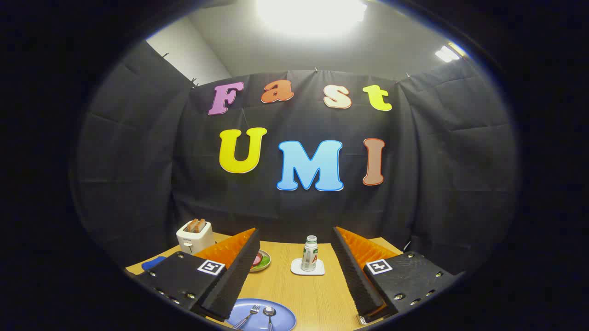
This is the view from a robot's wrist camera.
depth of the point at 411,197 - 69 cm
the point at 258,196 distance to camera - 73 cm
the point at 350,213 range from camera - 71 cm
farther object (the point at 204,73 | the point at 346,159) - the point at 204,73
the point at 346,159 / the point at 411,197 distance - 52 cm
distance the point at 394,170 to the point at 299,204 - 57 cm
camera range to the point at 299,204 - 72 cm
